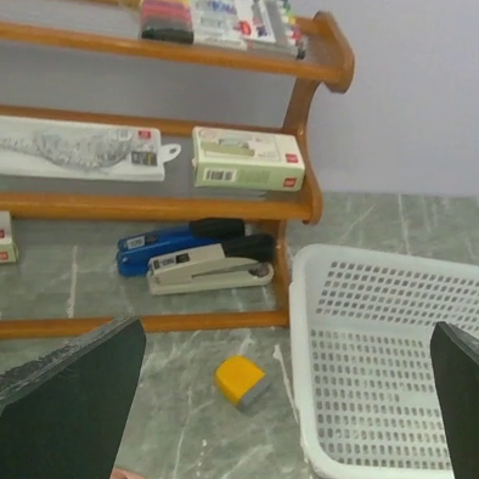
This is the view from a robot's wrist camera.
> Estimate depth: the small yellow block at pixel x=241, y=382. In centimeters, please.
54.9 centimeters.
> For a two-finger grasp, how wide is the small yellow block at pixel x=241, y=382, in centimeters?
5.1 centimeters.
